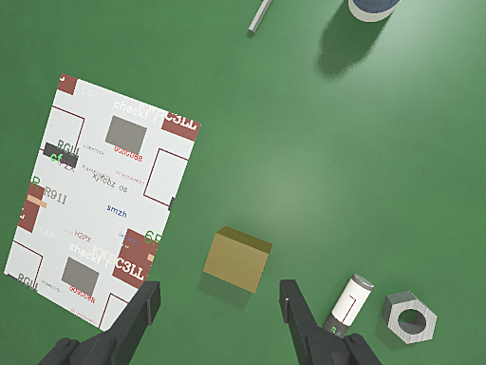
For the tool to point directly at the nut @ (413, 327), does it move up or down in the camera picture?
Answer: down
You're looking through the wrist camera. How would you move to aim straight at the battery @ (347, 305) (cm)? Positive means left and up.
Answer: (-11.9, -8.1)
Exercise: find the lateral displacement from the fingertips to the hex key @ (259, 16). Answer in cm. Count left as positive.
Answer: -3.4
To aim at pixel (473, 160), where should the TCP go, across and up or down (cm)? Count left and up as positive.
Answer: (-23.6, 6.2)
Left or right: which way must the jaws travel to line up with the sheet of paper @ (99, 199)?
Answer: left
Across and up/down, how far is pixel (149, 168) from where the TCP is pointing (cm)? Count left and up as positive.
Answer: (10.0, 4.5)
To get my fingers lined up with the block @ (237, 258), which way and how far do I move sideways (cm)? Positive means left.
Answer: -1.0
